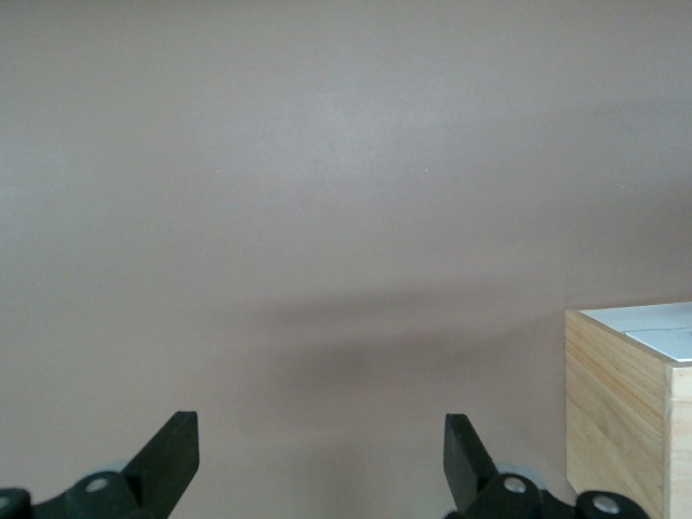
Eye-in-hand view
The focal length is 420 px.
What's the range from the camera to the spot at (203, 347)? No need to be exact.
Roughly 0.60 metres from the viewpoint.

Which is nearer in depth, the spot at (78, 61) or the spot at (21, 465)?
The spot at (78, 61) is in front.

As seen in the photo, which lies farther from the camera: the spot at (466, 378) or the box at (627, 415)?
The spot at (466, 378), by depth.

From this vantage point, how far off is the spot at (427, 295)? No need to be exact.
0.57 metres.

